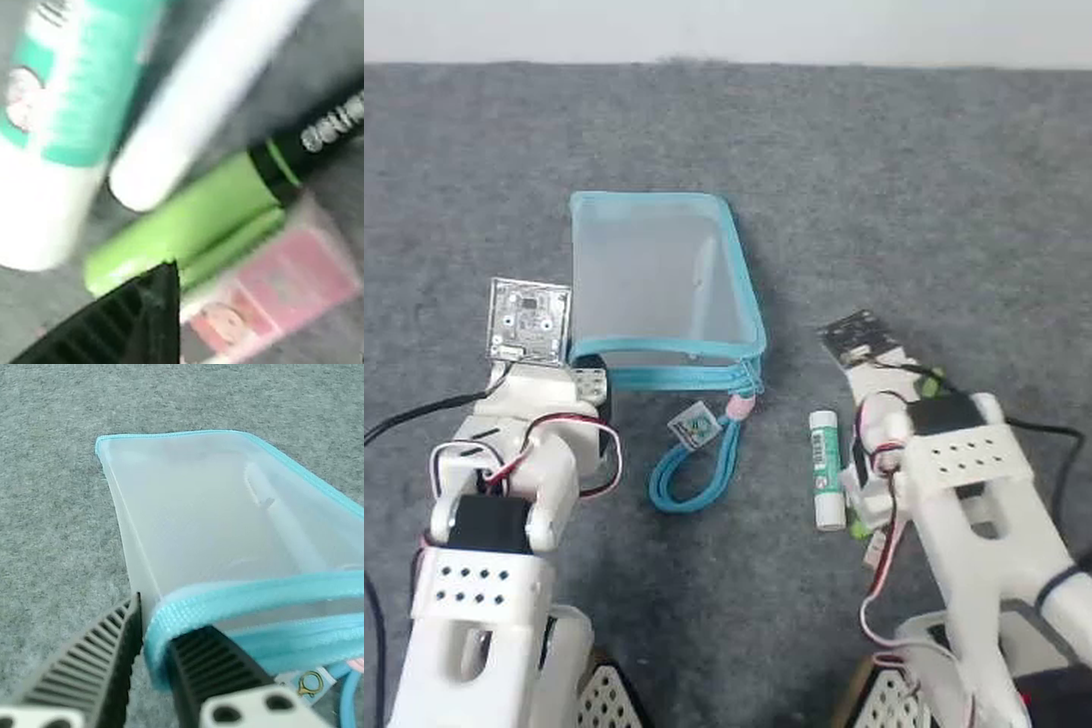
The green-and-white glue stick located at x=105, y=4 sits 11.1 centimeters from the camera.
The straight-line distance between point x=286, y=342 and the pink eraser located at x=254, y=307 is 2.1 centimeters.
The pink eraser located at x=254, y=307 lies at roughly 13.8 centimeters from the camera.
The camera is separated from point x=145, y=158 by 13.2 centimeters.
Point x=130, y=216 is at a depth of 14.5 centimeters.
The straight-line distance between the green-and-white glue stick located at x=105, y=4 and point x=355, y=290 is 7.2 centimeters.
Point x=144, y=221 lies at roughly 14.1 centimeters from the camera.
